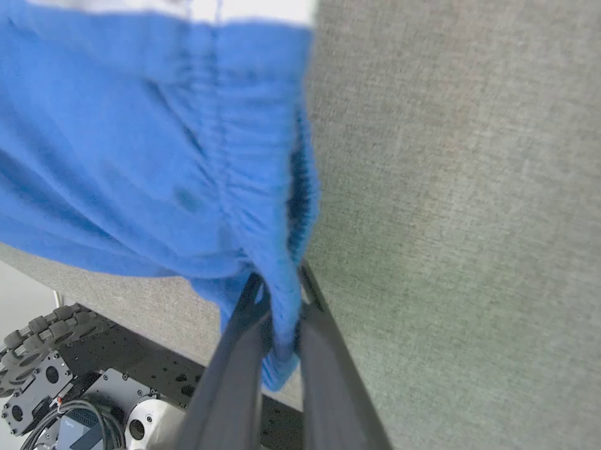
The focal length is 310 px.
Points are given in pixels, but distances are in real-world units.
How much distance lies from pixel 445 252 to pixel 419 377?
5.2 centimetres

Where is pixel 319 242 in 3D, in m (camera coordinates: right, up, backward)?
(0.007, -0.007, -0.122)

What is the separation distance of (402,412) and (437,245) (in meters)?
0.073

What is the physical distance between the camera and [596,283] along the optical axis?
0.103m

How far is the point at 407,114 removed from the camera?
10.7 cm

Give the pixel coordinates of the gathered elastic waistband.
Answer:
[252, 163]

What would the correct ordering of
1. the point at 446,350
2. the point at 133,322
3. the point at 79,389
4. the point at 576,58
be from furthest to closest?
the point at 79,389, the point at 133,322, the point at 446,350, the point at 576,58

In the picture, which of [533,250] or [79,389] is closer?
[533,250]

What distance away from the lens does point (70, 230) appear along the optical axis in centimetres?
13.6

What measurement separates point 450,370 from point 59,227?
0.180 m

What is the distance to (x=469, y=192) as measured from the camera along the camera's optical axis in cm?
10.7

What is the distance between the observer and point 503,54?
0.323 feet

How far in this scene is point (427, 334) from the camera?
0.120 meters

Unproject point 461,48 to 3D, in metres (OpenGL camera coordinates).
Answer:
(0.052, 0.057, -0.101)

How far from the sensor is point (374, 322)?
124mm

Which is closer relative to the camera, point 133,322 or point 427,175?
point 427,175

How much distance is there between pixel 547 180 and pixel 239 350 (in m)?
0.107

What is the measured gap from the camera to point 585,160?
0.098m
